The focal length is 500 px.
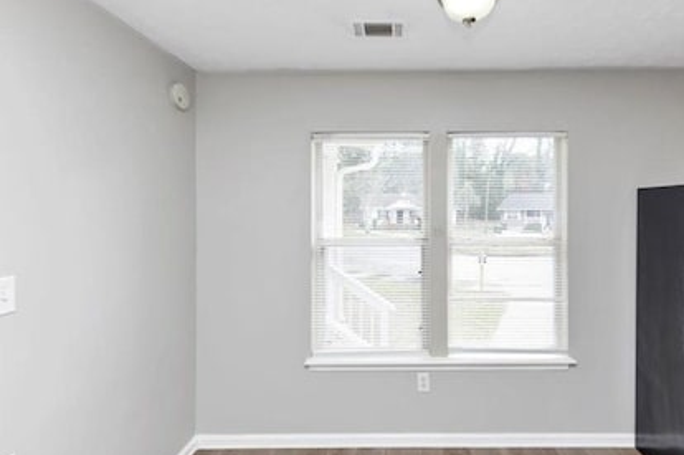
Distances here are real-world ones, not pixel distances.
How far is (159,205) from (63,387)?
3.50 ft

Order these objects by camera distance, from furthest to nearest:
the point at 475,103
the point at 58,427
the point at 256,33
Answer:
the point at 475,103, the point at 256,33, the point at 58,427

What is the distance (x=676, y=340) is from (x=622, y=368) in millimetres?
556

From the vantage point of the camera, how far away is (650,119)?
9.65ft

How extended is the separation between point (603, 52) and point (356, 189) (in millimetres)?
1664

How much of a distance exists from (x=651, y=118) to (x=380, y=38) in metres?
1.83

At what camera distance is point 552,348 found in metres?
3.11

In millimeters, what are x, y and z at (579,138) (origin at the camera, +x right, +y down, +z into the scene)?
(1511, -568, 3002)

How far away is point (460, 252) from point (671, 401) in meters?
1.45

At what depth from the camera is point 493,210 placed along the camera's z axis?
123 inches

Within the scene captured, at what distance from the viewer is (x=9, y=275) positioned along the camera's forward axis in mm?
1836

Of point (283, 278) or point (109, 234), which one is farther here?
point (283, 278)

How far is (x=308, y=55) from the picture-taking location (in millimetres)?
2832

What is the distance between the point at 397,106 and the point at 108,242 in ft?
5.89

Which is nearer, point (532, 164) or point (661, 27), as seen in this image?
point (661, 27)

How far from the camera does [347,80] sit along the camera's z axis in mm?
3175

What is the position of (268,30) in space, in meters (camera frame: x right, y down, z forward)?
(-0.35, -0.96, 2.48)

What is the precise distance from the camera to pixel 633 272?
299cm

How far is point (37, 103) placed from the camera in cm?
194

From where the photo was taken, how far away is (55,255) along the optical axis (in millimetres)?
2064

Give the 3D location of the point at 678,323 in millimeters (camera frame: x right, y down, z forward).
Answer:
(1831, 522, 2524)

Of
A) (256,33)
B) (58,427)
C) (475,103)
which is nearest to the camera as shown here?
(58,427)

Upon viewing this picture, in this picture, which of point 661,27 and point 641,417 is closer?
point 661,27
